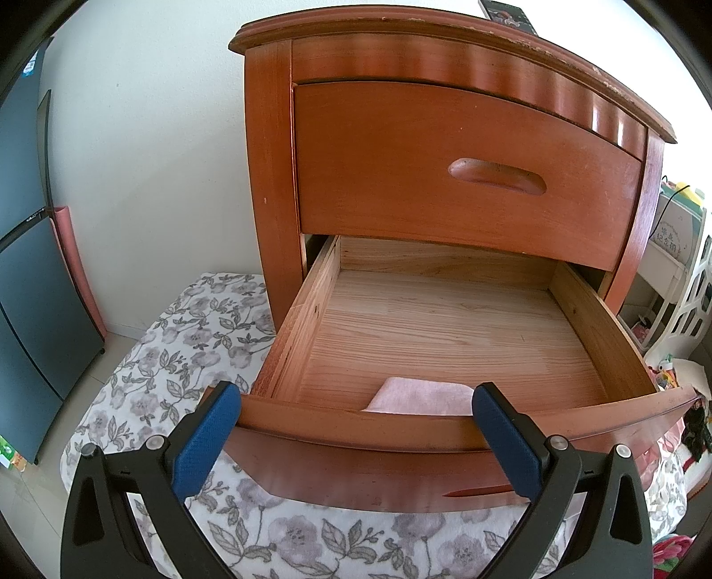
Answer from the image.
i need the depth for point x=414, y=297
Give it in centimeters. around 34.8 centimeters
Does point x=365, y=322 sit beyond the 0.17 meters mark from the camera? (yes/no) yes
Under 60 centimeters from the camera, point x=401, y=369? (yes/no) yes
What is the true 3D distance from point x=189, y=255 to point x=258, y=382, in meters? around 0.780 meters
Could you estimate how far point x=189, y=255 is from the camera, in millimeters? around 752 millimeters
